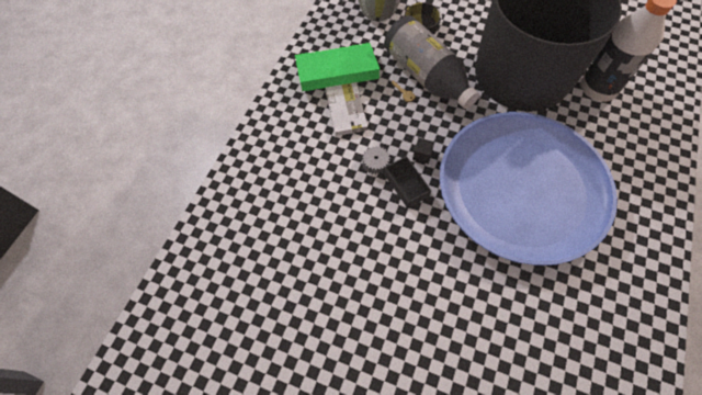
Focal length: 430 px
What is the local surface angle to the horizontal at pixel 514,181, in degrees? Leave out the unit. 0
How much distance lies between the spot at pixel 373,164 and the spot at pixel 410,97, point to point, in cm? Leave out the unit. 14.6
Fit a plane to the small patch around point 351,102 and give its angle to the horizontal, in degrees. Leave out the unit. 0
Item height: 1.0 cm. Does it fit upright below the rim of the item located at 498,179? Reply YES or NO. YES
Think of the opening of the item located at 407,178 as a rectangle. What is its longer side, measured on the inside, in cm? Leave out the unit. 6.2
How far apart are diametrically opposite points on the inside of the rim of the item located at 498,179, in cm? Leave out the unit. 22.9
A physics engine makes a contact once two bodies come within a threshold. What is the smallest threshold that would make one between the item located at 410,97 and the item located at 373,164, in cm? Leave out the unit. 10.5
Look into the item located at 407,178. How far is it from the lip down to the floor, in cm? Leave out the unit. 1.8
